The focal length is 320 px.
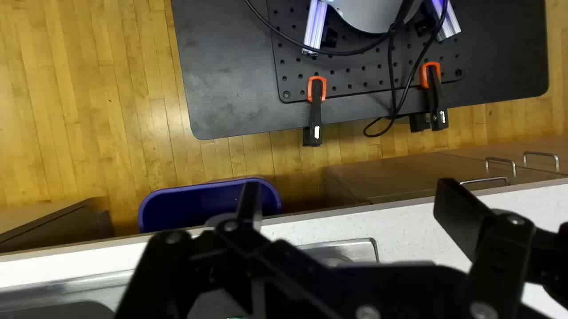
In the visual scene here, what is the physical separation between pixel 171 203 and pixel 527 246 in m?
0.970

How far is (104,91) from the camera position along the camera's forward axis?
1.312 meters

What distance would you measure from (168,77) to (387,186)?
3.159 feet

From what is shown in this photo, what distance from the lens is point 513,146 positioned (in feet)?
4.081

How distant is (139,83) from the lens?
4.314 ft

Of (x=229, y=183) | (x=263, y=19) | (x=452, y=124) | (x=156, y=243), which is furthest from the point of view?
(x=452, y=124)

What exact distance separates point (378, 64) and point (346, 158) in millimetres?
892

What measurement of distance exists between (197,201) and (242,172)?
16.17 inches

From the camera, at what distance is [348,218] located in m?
0.521

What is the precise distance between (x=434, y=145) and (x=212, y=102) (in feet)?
3.846

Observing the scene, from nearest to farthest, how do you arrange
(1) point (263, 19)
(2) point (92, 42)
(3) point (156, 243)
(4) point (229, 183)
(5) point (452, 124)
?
1. (3) point (156, 243)
2. (1) point (263, 19)
3. (4) point (229, 183)
4. (2) point (92, 42)
5. (5) point (452, 124)

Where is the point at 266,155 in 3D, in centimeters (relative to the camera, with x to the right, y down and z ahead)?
(-8.7, -0.3, 137.5)

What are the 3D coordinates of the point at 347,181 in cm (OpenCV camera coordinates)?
(18.8, 7.9, 100.1)

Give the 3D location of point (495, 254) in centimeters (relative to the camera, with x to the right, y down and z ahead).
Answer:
(5.7, 2.7, 8.8)

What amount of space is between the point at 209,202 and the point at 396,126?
0.855 meters

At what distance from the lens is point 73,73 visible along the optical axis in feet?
4.261

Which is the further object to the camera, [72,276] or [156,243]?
[72,276]

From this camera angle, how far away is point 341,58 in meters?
0.516

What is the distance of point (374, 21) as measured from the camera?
0.500 m

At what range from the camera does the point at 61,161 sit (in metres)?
1.332

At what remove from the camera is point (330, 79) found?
0.519 m

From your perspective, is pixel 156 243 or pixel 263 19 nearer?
pixel 156 243

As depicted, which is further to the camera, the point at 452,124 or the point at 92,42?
the point at 452,124
